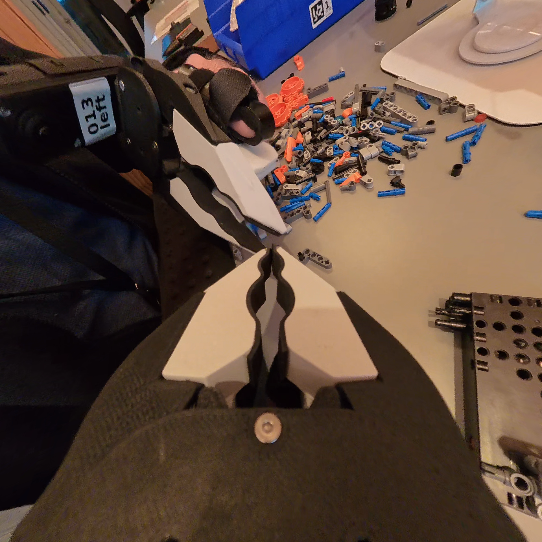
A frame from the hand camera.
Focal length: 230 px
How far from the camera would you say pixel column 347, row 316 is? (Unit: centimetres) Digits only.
8.3
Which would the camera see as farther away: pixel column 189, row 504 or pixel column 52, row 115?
pixel column 52, row 115
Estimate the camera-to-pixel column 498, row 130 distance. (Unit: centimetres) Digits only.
20.7
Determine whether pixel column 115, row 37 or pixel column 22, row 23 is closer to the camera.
pixel column 22, row 23
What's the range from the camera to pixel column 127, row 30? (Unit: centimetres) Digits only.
149.5
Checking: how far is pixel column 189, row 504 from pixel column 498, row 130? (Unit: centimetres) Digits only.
32.4
